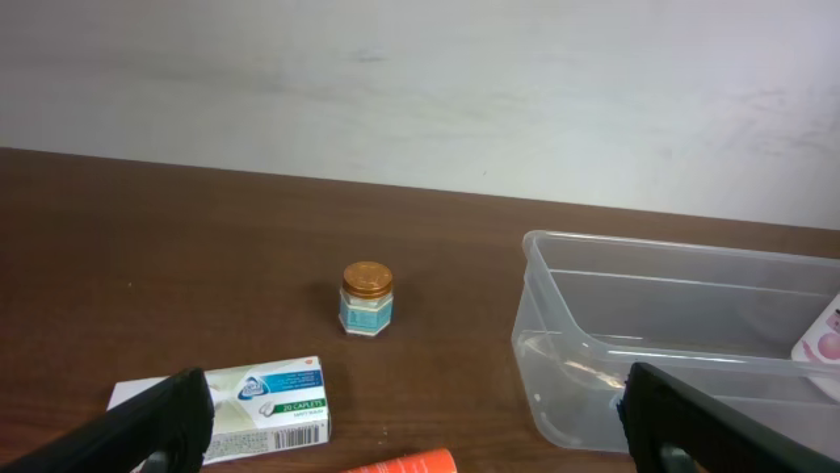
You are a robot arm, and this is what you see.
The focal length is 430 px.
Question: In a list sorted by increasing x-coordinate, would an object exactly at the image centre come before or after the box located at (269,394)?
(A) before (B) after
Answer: (B)

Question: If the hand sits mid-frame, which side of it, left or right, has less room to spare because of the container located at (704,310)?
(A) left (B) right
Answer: (B)

